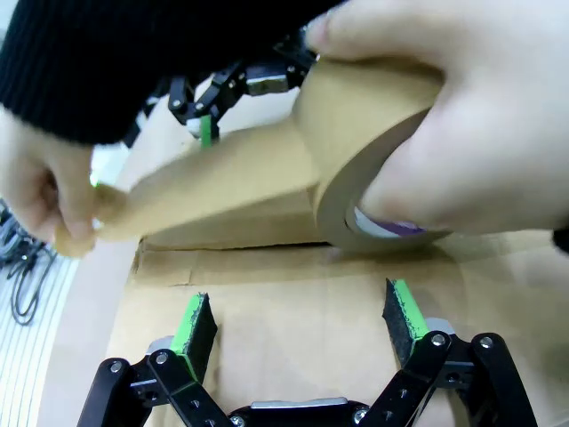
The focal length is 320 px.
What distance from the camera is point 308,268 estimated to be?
167mm

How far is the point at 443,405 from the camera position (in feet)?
0.35

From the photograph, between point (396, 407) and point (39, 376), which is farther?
point (39, 376)

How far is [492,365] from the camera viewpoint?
7.6cm

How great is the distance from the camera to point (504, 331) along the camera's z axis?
0.12 metres

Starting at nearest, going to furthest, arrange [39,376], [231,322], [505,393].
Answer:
[505,393] < [231,322] < [39,376]

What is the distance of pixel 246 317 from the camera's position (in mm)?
151

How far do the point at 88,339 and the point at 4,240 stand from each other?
533 mm

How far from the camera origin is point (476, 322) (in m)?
0.13

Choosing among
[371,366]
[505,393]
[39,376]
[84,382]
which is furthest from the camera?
[39,376]

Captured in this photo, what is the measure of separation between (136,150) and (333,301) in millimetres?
441

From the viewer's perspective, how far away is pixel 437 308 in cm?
13.8

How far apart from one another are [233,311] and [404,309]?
83 mm

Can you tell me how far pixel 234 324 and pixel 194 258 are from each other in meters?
0.06

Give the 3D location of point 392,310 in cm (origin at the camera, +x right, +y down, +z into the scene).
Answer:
(4.3, 3.7, 12.2)

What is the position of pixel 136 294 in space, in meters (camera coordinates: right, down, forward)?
(-0.085, 0.042, 0.169)

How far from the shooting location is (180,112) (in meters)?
0.22

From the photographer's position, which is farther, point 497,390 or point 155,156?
point 155,156

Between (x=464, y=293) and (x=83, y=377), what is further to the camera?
(x=83, y=377)

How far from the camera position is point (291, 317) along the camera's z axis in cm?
14.8

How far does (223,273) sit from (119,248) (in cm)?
23.5

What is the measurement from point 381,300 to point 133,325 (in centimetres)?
12.9

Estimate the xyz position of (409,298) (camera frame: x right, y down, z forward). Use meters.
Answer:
(0.048, 0.030, 0.115)
